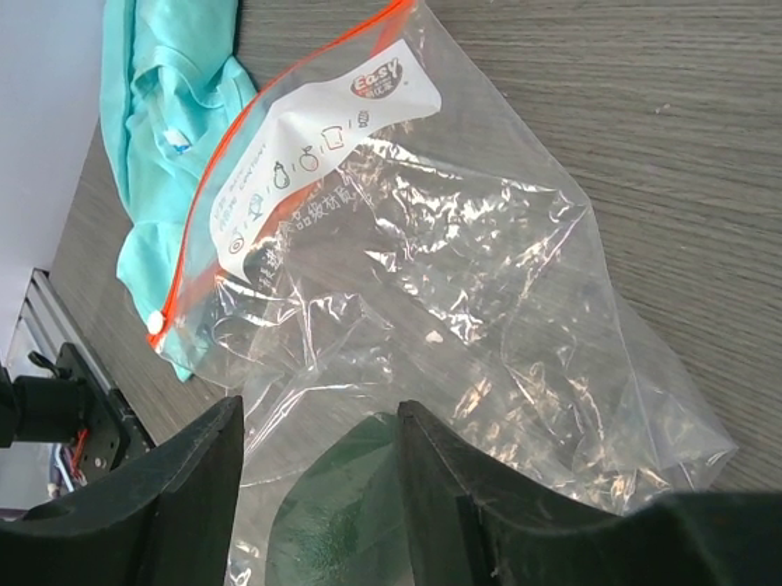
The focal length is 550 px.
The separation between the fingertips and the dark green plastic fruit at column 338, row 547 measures 9.3 centimeters.
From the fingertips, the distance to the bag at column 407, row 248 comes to 13.2 centimeters.
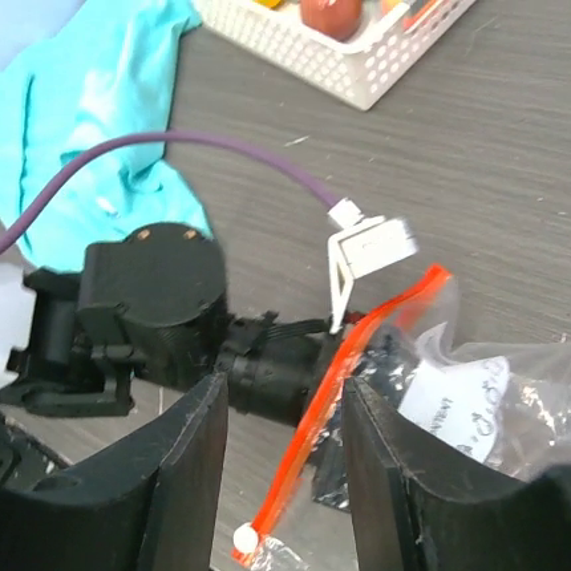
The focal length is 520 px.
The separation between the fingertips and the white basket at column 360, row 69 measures 40.0 centimeters.
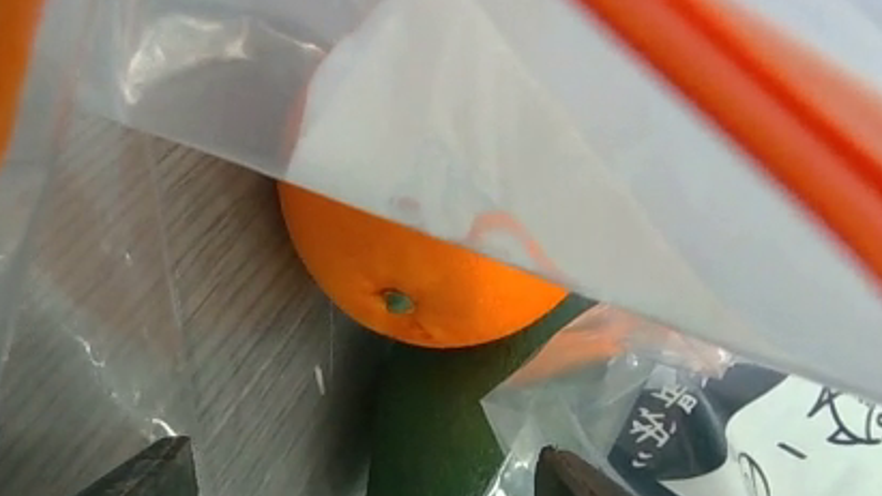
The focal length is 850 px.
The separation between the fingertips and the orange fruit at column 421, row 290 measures 4.6 centimeters.
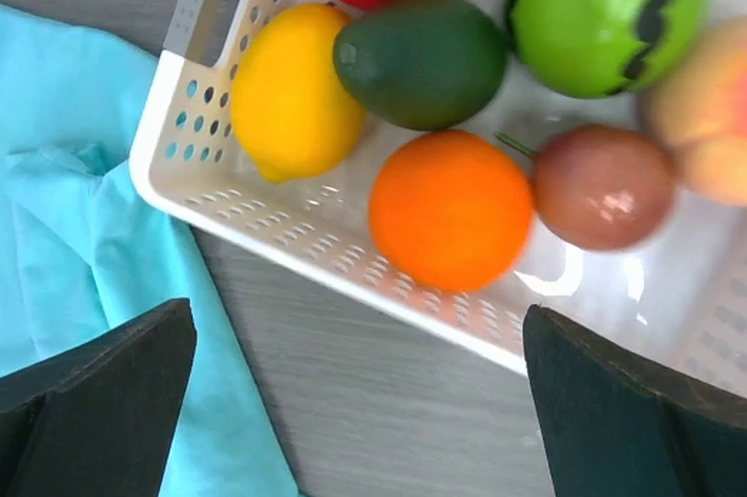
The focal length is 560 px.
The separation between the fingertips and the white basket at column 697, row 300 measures 22.5 centimeters.
